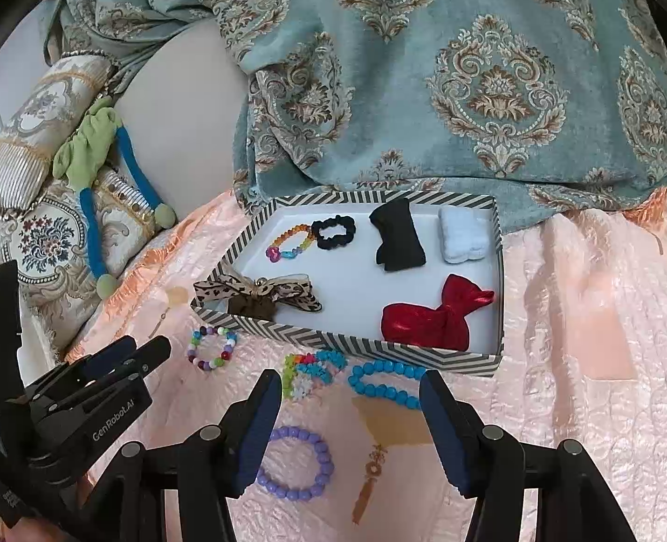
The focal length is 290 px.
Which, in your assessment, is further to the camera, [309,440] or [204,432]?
[309,440]

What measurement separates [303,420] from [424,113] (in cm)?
42.2

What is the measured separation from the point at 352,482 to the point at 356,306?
169mm

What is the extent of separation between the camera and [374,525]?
0.436 ft

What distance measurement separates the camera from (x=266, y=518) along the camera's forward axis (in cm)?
14.9

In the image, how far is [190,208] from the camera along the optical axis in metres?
0.729

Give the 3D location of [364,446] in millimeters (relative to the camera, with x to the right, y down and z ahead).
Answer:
(22, 129, 184)

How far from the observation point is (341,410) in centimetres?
21.3

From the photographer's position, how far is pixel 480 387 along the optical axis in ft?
0.630

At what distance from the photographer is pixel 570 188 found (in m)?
0.306

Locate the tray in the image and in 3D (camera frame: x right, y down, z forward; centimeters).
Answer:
(344, 341), at (0.9, 5.7, 22.9)

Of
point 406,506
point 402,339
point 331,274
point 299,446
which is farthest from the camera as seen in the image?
point 331,274

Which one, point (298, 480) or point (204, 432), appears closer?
point (204, 432)

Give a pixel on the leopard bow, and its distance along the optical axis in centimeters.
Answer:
[260, 292], 29.3 centimeters

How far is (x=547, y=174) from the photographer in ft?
1.049

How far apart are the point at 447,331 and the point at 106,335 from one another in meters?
0.563

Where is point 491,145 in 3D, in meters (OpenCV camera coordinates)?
(0.225, -0.190, 0.345)

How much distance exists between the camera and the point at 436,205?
356 millimetres

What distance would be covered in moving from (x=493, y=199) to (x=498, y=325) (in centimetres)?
17.7
